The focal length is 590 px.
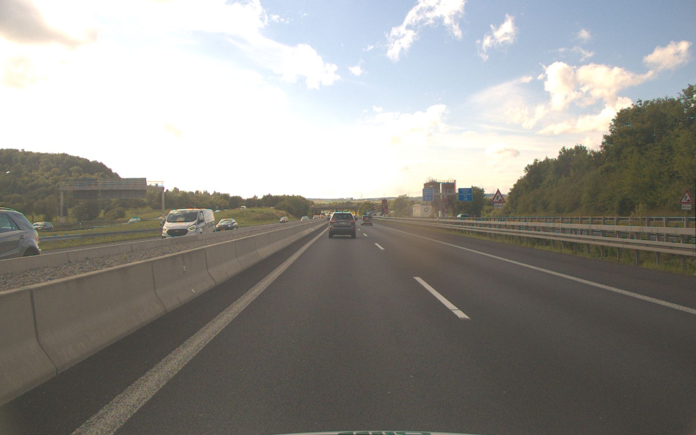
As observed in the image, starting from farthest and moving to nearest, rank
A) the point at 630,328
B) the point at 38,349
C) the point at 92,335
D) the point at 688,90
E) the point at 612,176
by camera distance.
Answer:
1. the point at 612,176
2. the point at 688,90
3. the point at 630,328
4. the point at 92,335
5. the point at 38,349

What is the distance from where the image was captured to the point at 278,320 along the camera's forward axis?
858cm

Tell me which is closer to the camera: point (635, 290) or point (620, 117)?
point (635, 290)

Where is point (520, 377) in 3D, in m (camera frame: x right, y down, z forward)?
(1.60, 1.50, 5.63)

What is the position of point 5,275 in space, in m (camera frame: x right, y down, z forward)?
(-5.49, 0.93, 9.24)

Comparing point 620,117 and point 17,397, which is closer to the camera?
point 17,397

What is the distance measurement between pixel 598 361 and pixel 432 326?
250 cm

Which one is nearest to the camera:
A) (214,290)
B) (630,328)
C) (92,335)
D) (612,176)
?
(92,335)

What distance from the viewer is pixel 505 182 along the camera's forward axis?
46053 mm

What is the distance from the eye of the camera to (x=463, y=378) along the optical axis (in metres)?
5.48

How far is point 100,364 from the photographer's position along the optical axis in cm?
590

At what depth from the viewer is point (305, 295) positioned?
36.5 feet

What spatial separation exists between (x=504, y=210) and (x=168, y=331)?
4104 centimetres

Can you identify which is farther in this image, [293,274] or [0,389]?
[293,274]

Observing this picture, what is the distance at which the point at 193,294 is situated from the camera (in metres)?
10.5

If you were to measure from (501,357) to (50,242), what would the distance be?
42.3ft

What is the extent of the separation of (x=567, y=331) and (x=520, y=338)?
931 millimetres

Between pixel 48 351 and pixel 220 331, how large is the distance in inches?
101

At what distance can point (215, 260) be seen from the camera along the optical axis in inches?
516

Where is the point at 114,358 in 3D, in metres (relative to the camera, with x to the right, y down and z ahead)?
(-2.55, 1.46, 6.21)

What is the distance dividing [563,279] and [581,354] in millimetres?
7867

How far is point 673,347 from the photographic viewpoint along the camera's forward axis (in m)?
6.89

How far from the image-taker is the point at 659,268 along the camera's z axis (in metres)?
17.3
